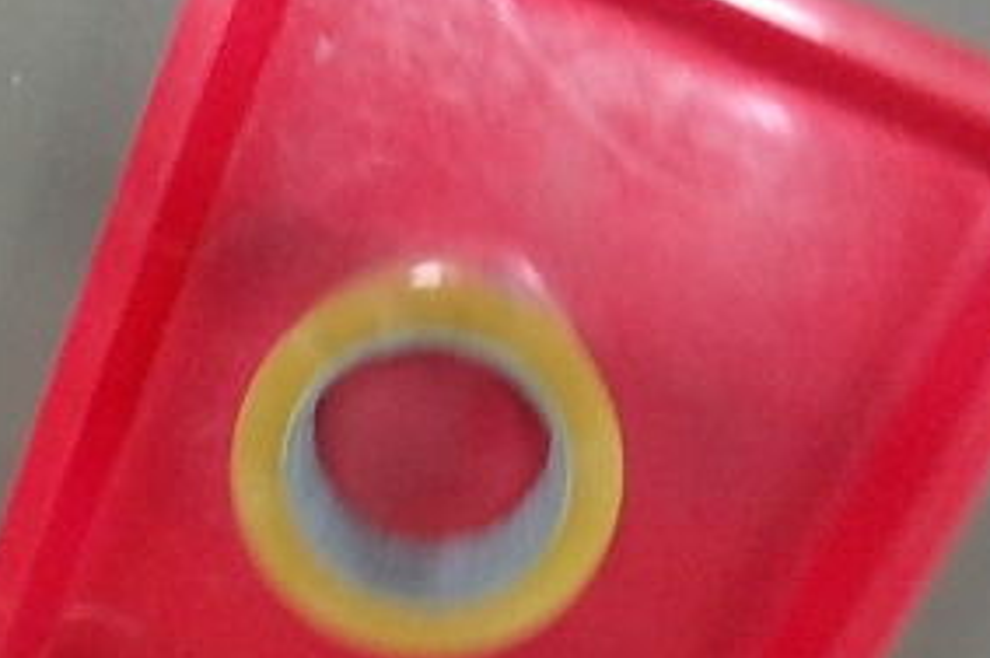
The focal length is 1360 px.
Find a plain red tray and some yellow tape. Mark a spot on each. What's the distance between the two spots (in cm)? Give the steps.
Plain red tray: at (771, 232), depth ~ 40.4 cm
Yellow tape: at (428, 460), depth ~ 43.7 cm
Difference across the image ~ 12.1 cm
Depth difference = 43.7 - 40.4 = 3.3 cm
Distance = sqrt(difference across the image**2 + depth difference**2) = sqrt(12.1**2 + 3.3**2) = 12.5 cm
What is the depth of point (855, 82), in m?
0.376
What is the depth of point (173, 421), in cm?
44.5
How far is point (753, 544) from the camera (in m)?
0.433
